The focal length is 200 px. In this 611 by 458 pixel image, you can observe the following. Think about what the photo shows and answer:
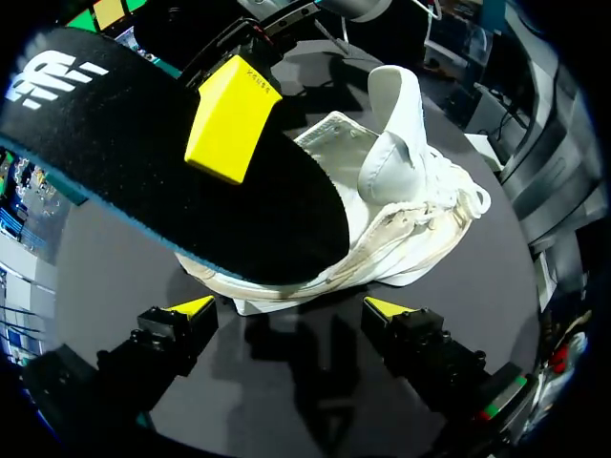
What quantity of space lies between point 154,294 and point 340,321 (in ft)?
0.681

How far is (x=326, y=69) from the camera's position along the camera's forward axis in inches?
15.11

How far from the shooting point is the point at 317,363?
0.493 feet

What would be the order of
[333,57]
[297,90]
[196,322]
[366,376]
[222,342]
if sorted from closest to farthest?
[196,322], [366,376], [222,342], [297,90], [333,57]

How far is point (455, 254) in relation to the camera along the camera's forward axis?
179 millimetres

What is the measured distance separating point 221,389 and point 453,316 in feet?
0.816

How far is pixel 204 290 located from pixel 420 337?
7.52 inches

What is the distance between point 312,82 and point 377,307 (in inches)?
17.03

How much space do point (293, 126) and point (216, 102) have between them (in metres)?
0.261

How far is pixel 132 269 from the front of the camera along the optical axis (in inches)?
7.77

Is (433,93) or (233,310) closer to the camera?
(233,310)

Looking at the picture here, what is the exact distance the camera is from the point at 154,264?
0.199 m

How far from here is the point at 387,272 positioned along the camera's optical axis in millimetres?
131

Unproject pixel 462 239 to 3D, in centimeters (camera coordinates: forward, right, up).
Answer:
(18.5, 19.8, -1.3)

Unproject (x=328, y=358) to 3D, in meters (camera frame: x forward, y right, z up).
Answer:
(0.152, 0.027, -0.116)

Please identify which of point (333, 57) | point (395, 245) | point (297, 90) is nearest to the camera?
point (395, 245)

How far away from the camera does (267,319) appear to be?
17.1cm

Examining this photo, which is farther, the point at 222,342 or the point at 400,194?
the point at 222,342

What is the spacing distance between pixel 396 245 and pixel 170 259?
230 millimetres

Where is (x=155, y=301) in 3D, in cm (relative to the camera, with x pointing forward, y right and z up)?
(17.9, -16.7, -8.5)

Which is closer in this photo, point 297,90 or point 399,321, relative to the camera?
point 399,321

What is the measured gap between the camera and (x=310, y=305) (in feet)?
0.570

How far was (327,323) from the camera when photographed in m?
0.165
